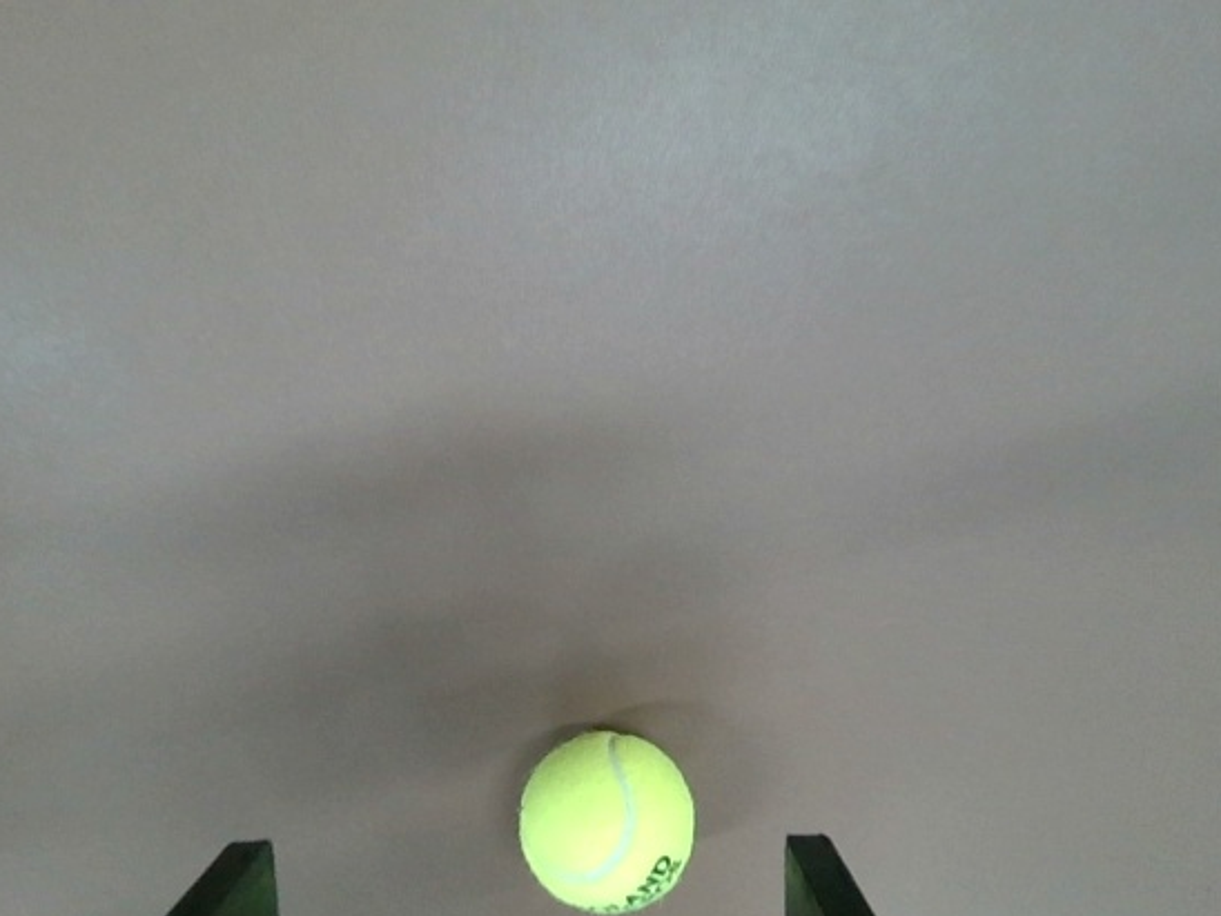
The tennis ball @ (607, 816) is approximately 6 centimetres in width.
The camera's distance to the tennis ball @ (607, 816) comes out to 31 centimetres.
